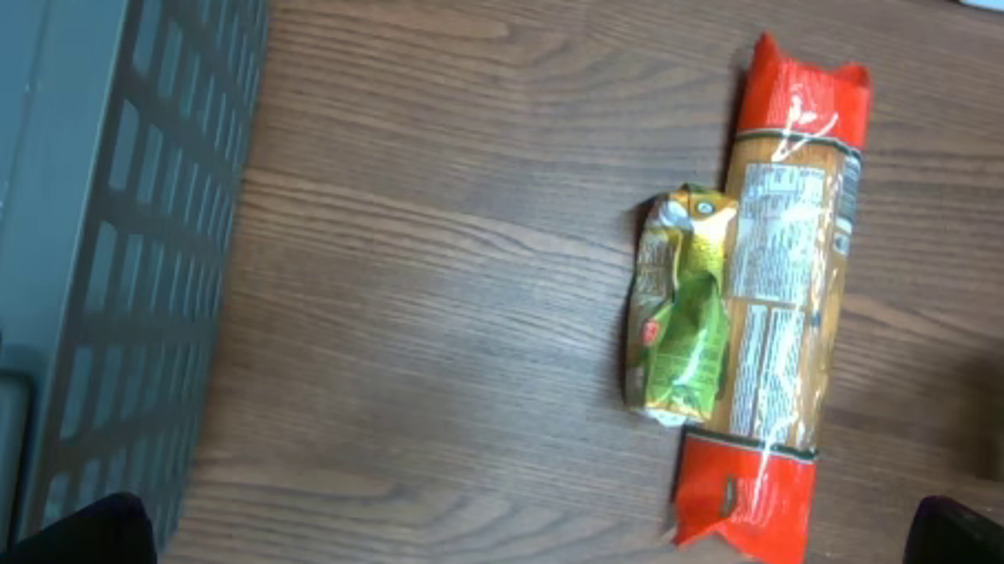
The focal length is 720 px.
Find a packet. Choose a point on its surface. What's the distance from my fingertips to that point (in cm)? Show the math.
Where the fingertips would meet: at (512, 535), depth ≈ 9.5 cm
Packet: at (675, 363), depth ≈ 38.4 cm
Forward = object depth - fingertip depth = 38.4 - 9.5 = 28.9 cm
Right of the fingertips ≈ 8.4 cm
Down from the fingertips ≈ 1.0 cm
Straight-line distance = sqrt(forward^2 + right^2 + down^2) = sqrt(28.9^2 + 8.4^2 + 1.0^2) = 30.1 cm
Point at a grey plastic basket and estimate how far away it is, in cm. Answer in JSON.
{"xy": [1, 100], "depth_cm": 40.6}
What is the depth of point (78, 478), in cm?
21.1
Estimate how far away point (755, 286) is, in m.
0.413
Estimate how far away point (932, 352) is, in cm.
45.7
